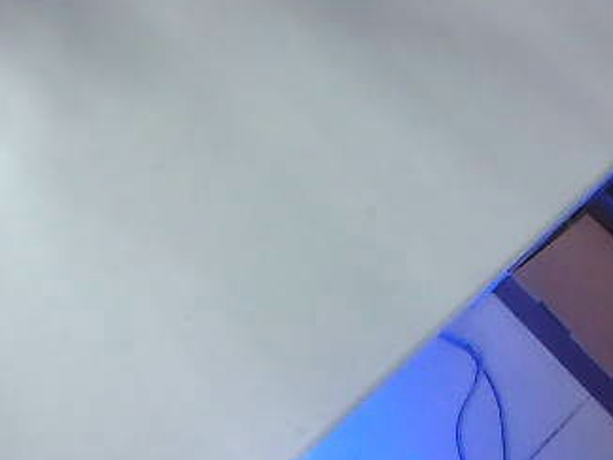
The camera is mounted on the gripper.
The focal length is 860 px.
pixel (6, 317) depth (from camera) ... 22 cm
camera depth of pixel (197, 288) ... 24 cm
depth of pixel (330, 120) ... 28 cm
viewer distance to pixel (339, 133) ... 28 cm
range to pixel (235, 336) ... 24 cm
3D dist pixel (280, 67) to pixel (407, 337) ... 10 cm
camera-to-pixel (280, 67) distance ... 29 cm
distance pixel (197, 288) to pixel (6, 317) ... 5 cm
